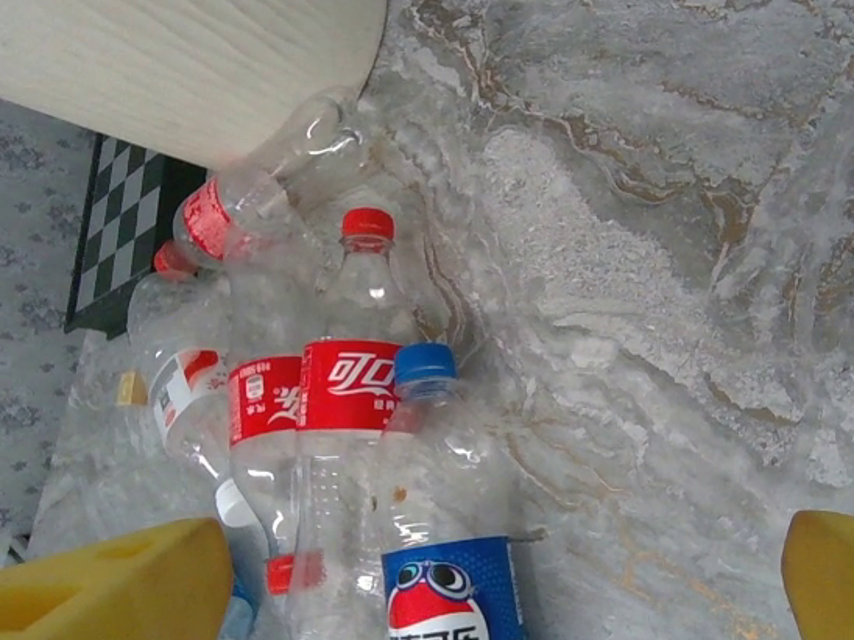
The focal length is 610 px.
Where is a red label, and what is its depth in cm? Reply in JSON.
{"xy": [265, 393], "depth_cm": 34.6}
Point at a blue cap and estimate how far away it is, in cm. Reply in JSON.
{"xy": [421, 362], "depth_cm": 29.6}
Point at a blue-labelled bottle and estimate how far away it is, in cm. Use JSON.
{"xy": [444, 478], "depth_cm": 27.5}
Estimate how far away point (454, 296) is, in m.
0.350
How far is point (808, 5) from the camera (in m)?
0.259
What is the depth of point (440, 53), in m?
0.406
